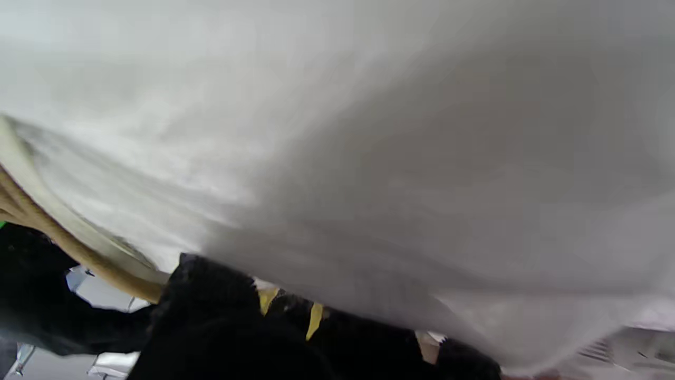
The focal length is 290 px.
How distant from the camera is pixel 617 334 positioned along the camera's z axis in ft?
1.180
